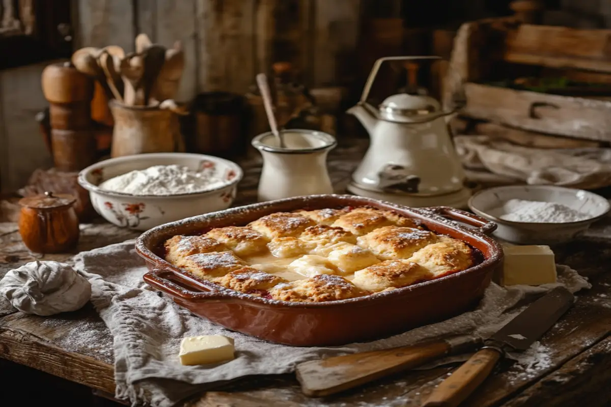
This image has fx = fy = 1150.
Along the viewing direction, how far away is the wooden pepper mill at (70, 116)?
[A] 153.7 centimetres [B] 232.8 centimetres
[A]
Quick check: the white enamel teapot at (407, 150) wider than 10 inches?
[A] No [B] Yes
[A]
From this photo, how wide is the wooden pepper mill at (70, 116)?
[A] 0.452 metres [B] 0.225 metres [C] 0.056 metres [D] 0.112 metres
[C]
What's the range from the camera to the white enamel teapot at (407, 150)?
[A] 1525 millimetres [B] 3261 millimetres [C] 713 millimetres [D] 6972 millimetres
[A]
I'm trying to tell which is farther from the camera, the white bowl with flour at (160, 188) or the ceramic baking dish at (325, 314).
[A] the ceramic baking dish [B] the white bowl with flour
[B]
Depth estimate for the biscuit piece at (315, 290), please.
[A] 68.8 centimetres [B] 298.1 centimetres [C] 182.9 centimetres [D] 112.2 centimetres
[D]
